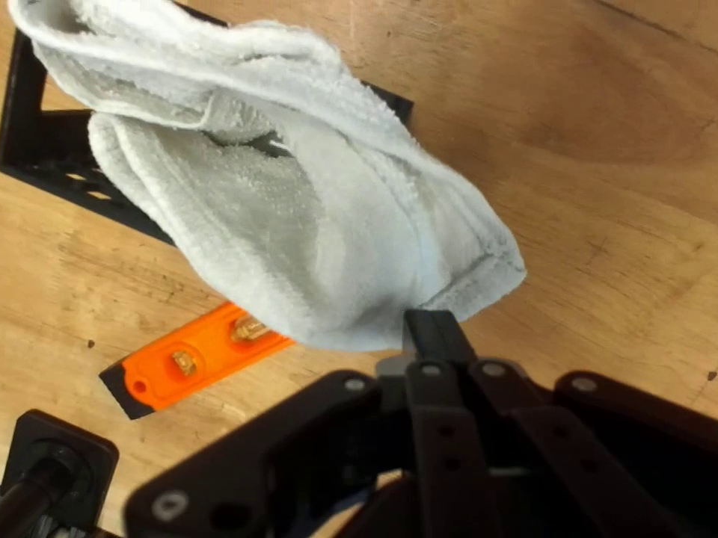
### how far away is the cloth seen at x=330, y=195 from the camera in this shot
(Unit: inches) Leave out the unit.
6.4

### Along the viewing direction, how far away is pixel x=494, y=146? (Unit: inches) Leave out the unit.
12.1

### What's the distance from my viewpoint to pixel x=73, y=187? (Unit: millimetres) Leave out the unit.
202

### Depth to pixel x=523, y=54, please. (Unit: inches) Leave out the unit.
11.5

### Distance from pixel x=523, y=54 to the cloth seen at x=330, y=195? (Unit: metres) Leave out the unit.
0.184

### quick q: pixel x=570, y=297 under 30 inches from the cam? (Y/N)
Y.

